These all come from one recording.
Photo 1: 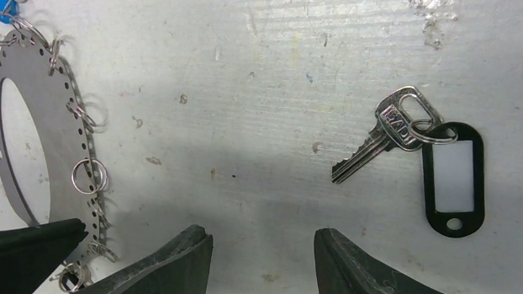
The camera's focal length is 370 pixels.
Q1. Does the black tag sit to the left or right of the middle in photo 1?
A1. Right

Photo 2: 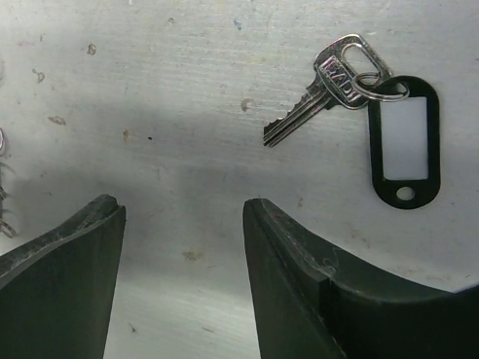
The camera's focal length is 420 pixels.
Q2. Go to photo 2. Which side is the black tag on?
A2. Right

